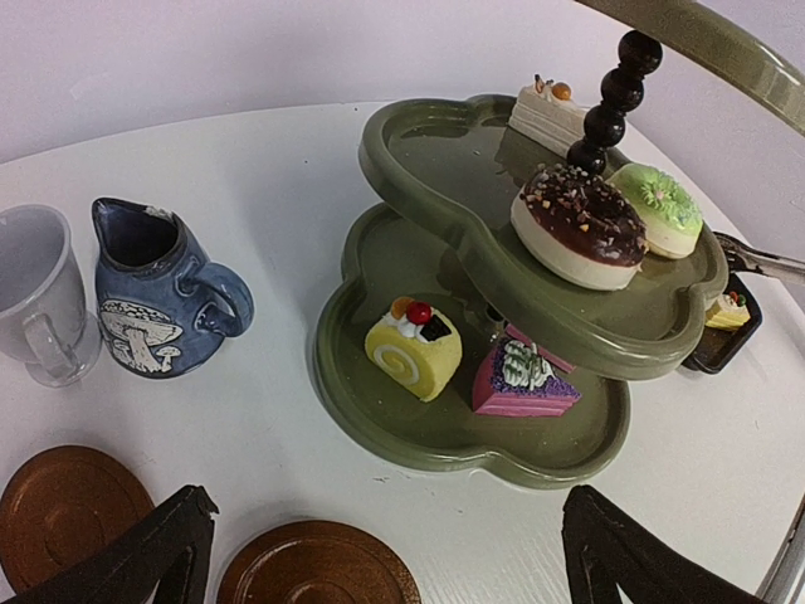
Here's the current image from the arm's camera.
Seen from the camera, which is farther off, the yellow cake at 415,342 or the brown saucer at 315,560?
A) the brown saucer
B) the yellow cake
B)
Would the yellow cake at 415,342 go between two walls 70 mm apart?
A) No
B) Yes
B)
